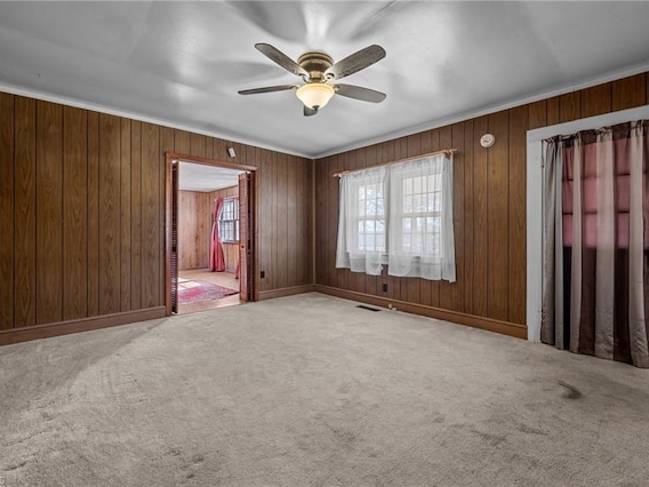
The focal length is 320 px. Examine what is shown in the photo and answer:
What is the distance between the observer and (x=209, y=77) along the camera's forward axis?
9.50ft

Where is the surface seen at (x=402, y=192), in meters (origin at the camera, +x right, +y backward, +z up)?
(1.07, -4.41, 0.69)

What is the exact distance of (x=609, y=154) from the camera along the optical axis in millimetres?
2822

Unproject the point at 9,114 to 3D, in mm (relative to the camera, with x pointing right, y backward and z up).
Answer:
(-3055, -3117, 1248)

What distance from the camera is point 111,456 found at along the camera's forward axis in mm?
1536

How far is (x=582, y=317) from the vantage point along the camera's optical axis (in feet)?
9.71

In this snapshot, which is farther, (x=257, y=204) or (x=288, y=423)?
(x=257, y=204)

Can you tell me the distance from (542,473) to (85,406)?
250 centimetres

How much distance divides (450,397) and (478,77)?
2.67 metres

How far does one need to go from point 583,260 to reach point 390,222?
2192 millimetres

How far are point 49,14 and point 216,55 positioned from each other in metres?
1.03

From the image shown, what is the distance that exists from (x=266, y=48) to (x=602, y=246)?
3164mm

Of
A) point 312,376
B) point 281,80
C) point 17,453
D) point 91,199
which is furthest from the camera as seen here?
point 91,199

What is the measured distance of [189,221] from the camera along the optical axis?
9620 mm

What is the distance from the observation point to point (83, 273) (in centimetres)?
354

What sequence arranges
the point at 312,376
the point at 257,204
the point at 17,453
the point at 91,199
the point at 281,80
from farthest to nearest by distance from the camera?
the point at 257,204, the point at 91,199, the point at 281,80, the point at 312,376, the point at 17,453

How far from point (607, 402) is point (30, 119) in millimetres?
5372

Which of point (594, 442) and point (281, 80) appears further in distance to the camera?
point (281, 80)

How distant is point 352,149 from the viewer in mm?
5199

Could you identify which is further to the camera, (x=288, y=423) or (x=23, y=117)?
(x=23, y=117)

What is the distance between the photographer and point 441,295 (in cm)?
409

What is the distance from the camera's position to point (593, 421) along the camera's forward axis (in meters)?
1.86

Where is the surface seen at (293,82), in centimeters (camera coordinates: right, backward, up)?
(-30, -303, 151)
